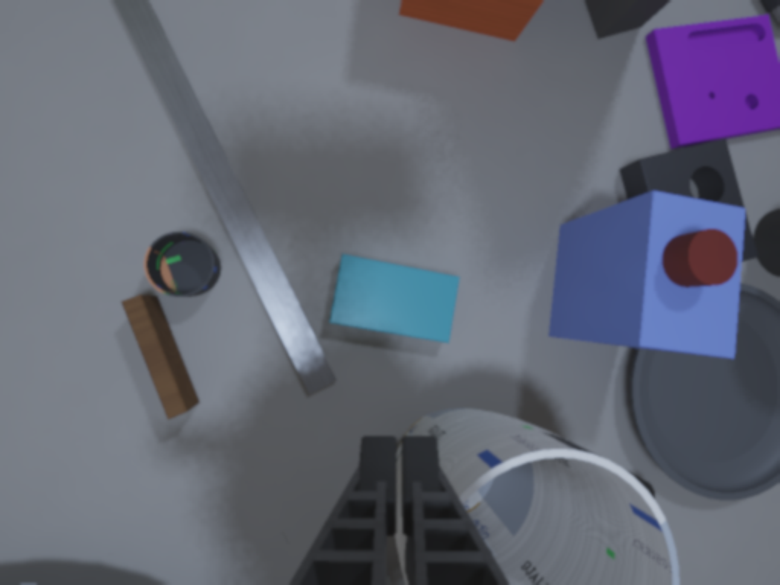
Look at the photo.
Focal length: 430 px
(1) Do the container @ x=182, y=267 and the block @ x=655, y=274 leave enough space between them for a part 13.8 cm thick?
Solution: Yes.
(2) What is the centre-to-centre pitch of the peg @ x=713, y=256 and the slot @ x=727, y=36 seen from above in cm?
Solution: 19.0
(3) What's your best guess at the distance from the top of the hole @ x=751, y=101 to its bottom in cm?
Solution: 0.6
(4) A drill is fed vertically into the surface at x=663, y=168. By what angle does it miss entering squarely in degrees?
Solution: 0
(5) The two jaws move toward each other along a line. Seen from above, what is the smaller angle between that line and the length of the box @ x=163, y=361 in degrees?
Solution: 69
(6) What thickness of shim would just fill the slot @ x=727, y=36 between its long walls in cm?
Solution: 1.2
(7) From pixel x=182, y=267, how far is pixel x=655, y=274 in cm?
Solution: 23.3
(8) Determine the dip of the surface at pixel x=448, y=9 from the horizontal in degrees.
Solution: 90
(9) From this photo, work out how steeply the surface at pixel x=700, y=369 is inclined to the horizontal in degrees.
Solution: 0
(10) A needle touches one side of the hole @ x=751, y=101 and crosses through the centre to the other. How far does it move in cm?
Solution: 1.1
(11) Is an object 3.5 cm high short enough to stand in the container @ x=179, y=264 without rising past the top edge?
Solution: No.
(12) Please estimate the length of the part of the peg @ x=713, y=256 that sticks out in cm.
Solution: 1.4
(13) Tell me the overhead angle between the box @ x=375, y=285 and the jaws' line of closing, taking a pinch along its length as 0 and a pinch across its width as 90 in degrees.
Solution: 10
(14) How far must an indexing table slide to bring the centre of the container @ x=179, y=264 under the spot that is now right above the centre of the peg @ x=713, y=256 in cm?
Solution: 23.2
